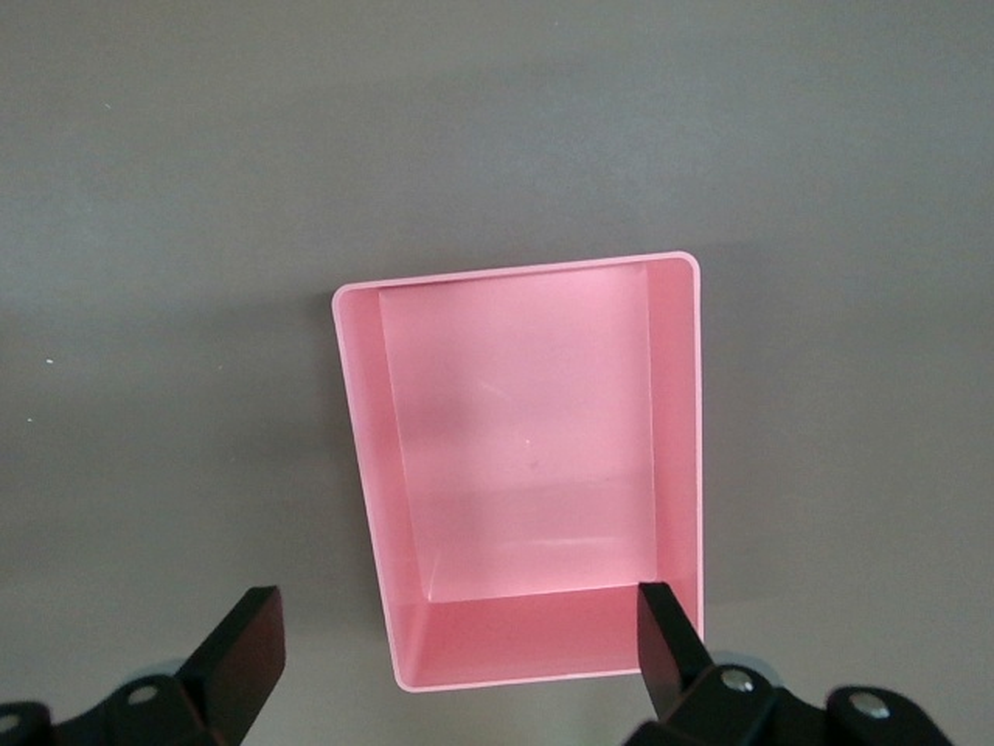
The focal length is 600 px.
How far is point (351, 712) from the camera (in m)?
0.59
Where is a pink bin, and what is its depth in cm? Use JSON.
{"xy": [525, 397], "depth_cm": 51.0}
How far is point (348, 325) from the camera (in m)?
0.41
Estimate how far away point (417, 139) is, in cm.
45.8
